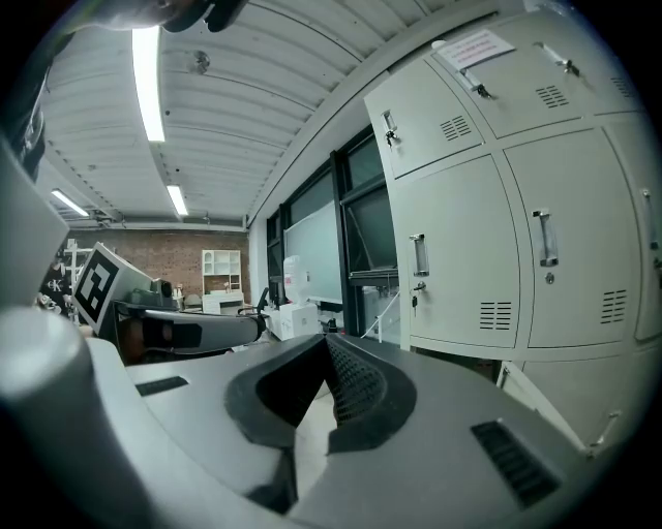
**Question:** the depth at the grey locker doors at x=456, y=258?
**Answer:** Roughly 296mm.

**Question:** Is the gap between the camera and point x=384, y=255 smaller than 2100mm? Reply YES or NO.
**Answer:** YES.

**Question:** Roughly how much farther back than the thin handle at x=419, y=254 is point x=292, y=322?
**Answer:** Roughly 951mm.

